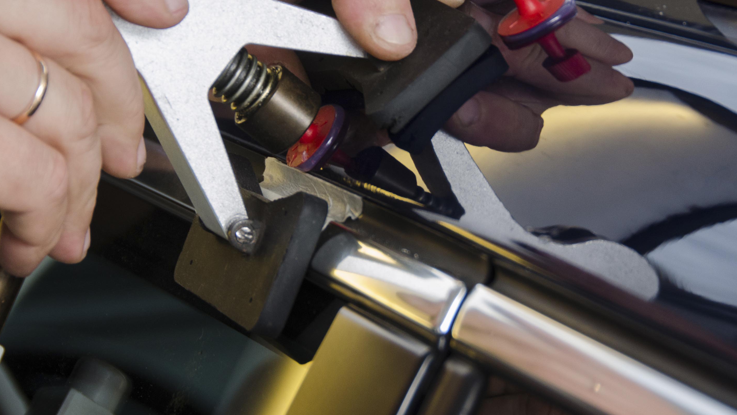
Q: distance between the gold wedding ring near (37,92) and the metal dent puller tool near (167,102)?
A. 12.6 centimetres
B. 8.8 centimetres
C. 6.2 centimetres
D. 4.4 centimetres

D.

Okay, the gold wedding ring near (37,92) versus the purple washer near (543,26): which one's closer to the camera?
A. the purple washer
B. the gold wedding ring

B.

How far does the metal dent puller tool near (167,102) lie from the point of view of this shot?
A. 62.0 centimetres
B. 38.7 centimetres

B.

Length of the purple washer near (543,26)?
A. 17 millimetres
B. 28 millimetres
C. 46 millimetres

B.

